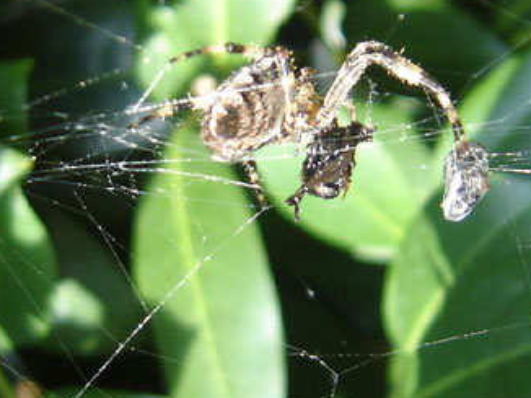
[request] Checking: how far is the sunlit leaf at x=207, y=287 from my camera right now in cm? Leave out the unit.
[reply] 16.6
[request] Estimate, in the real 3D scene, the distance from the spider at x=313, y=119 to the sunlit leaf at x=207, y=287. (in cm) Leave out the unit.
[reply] 2.6
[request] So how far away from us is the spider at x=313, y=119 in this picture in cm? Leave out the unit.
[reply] 16.0
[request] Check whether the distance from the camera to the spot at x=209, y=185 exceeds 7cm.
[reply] Yes
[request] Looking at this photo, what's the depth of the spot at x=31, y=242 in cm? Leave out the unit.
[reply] 17.2
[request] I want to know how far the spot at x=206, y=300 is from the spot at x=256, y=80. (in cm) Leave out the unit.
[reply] 2.9
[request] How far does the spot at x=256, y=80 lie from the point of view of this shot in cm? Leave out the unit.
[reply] 16.0
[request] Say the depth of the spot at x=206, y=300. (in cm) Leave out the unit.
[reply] 16.6
